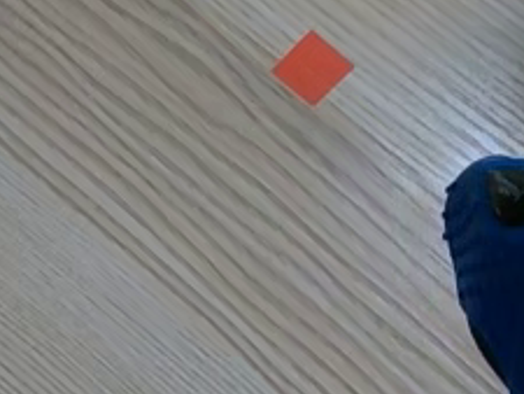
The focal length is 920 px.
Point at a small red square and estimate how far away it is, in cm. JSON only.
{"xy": [313, 66], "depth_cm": 31.2}
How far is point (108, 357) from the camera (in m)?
0.287
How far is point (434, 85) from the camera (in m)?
0.312
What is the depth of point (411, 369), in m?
0.289
